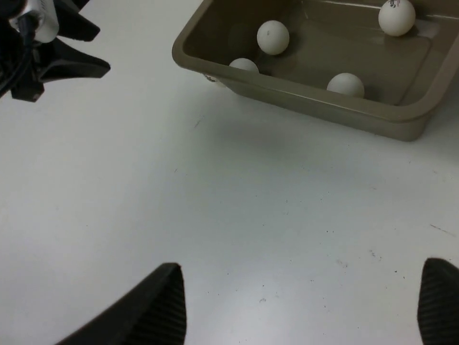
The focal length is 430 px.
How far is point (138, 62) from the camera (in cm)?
66.7
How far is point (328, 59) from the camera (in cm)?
52.9
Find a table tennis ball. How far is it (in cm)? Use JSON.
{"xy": [271, 36], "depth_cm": 53.1}
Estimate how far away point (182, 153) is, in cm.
54.1
